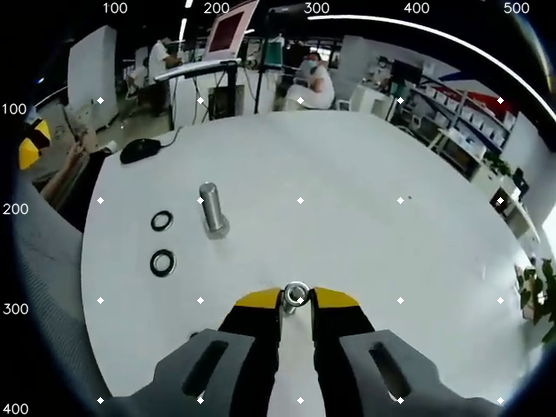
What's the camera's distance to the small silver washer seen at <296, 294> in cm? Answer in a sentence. It's 11.8 centimetres away.
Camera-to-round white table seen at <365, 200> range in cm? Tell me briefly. Estimated at 29.6 centimetres.
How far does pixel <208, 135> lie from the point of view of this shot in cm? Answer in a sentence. That's 38.6 centimetres.
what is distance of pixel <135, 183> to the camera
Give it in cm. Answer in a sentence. I'd estimate 24.5 centimetres.
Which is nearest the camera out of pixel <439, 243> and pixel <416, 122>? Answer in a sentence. The closer one is pixel <439, 243>.
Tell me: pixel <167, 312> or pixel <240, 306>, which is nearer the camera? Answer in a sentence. I'd say pixel <240, 306>.
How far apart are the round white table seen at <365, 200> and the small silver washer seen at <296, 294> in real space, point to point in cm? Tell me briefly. About 22.9 centimetres apart.
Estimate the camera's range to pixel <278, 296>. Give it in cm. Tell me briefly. Depth: 9.5 centimetres.
